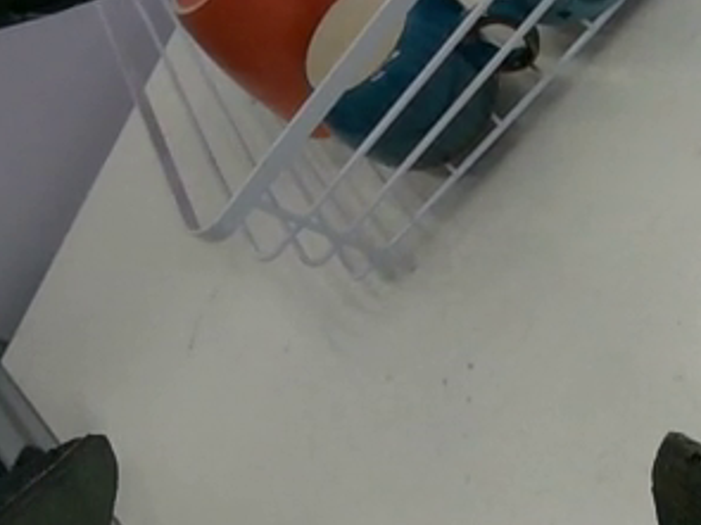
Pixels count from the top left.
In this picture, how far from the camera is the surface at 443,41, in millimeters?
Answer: 400 mm
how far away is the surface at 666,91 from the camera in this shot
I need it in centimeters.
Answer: 39.4 cm
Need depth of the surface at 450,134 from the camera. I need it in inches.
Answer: 16.8 in
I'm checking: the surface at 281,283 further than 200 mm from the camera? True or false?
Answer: True
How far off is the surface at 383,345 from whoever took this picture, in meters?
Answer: 0.458 m
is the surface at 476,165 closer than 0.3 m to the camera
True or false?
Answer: False
